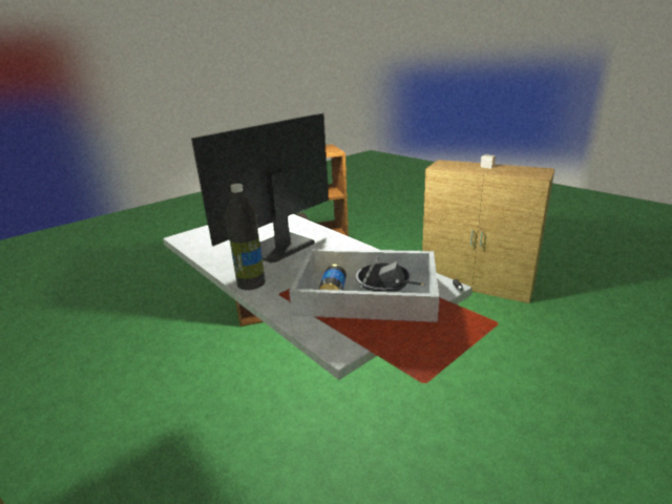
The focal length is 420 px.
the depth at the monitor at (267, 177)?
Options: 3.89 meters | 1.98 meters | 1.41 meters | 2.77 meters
1.41 meters
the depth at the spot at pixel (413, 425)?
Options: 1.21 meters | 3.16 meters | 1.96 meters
1.96 meters
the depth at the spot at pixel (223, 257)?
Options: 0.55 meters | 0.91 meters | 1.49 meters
1.49 meters
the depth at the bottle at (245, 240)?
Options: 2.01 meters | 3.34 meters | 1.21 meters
1.21 meters
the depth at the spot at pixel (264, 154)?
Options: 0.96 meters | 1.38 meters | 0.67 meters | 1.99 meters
1.38 meters
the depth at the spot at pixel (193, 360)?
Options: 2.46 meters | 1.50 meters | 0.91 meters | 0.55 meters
2.46 meters
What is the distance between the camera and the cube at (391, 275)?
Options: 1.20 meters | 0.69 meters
1.20 meters
